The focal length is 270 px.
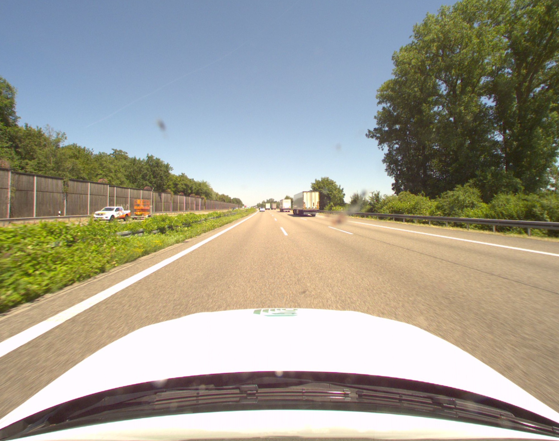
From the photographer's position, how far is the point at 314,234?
15109 millimetres

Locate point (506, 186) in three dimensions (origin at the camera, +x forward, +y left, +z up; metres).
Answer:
(39.09, -31.75, 4.82)

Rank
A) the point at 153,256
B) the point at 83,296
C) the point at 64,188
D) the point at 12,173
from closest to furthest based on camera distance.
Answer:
the point at 83,296 → the point at 153,256 → the point at 12,173 → the point at 64,188

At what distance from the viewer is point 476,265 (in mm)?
6960

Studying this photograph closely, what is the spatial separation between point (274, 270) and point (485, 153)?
55092 mm

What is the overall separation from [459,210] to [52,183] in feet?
139

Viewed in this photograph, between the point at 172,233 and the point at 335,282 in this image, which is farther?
the point at 172,233

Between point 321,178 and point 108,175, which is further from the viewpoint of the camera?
point 321,178

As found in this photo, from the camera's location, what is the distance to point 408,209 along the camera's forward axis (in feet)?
88.0

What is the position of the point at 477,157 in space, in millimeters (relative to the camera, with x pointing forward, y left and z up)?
(46735, -33518, 10638)

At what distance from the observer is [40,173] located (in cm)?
3583

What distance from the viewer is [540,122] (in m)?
40.8

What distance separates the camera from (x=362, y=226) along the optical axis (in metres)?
20.7

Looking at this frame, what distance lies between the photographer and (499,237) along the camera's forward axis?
41.0ft

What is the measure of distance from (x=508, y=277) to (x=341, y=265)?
11.0 feet

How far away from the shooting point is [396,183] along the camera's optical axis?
62468 millimetres

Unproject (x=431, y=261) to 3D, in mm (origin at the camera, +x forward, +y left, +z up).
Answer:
(7507, -4047, -1078)

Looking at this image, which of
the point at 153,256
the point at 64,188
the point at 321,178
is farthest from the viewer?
the point at 321,178

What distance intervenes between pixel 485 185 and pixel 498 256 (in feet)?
136

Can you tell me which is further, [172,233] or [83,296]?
[172,233]

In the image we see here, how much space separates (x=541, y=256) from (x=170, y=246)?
12.2m

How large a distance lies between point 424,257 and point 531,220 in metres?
12.4

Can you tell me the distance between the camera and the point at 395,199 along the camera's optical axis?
32.1 m
